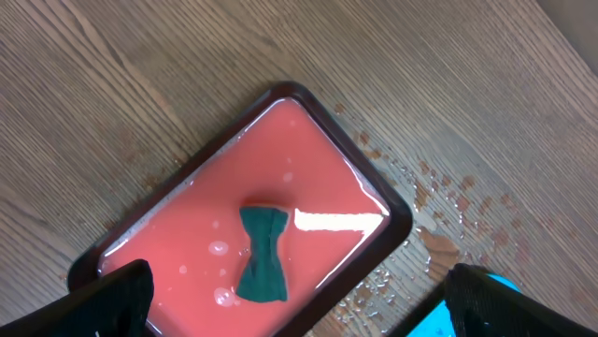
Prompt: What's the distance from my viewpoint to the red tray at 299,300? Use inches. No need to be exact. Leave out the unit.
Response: 12

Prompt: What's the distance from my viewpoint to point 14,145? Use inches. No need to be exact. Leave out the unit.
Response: 11

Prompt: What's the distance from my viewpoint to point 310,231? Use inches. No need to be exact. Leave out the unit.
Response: 12

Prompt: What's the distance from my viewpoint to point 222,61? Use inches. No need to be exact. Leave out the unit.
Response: 12

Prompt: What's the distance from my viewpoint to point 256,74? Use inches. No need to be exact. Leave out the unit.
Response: 12

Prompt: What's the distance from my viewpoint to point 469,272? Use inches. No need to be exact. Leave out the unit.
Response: 3

